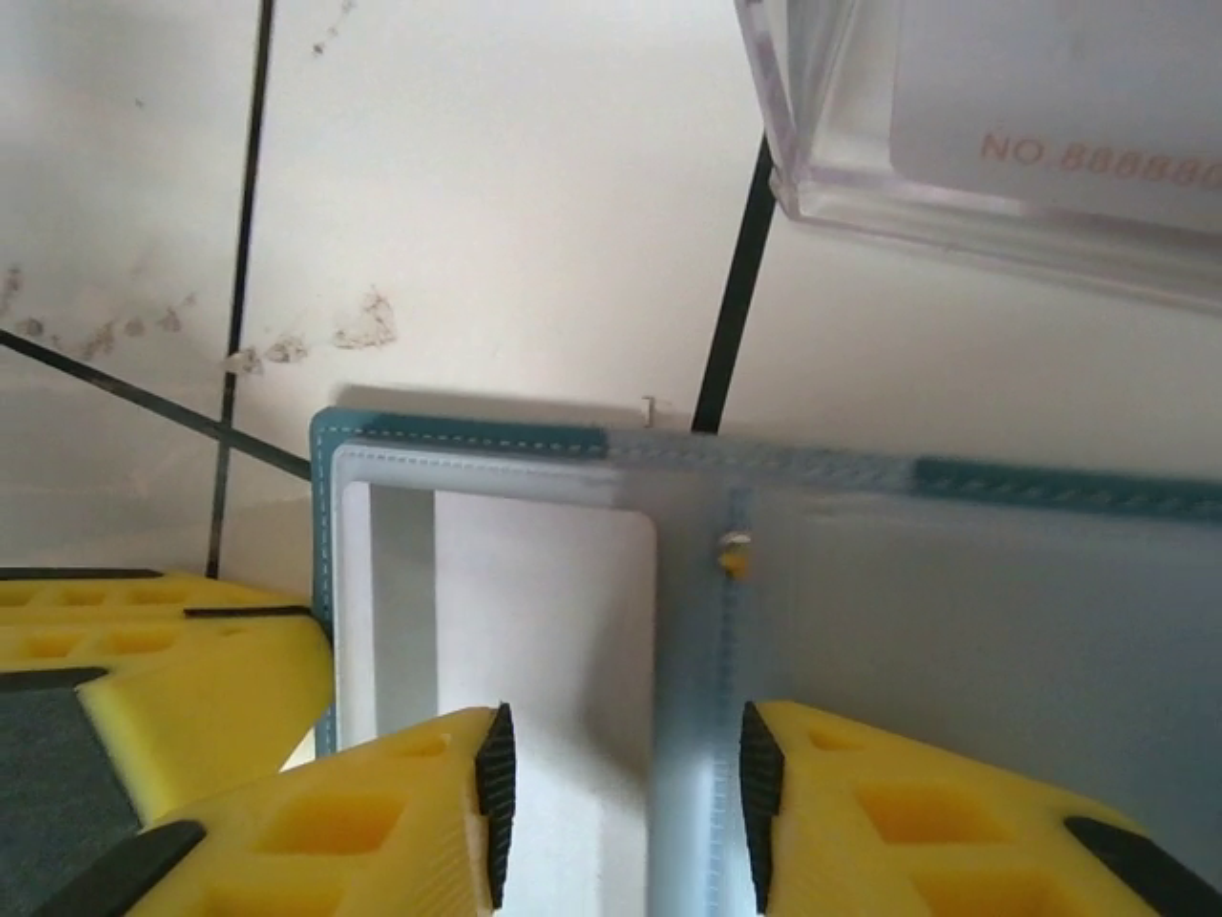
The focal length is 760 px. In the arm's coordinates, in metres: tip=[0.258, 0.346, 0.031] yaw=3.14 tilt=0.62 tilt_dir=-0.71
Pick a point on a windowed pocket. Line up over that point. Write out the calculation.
Windowed pocket: at (516, 595)
Where the gripper would land: (673, 705)
Gap right in the picture ≈ -0.025 m
Gap up in the picture ≈ 0.014 m
Picture right, in the arm's axes = (cos(yaw), sin(yaw)) = (cos(3.14), sin(3.14)) = (-1.000, 0.002)
Picture up, in the arm's axes = (-sin(yaw), cos(yaw)) = (-0.002, -1.000)
Move = gap right · picture right + gap up · picture up = -0.025 · (-1.000, 0.002) + 0.014 · (-0.002, -1.000) = (0.025, -0.014) m
New position = tip + move = (0.258, 0.346) + (0.025, -0.014) = (0.283, 0.332) m
Length of the move = √(0.025² + (-0.014)²) = 0.029 m
Already lined up (within 0.02 m)? 0.029 ≥ 0.02, so no
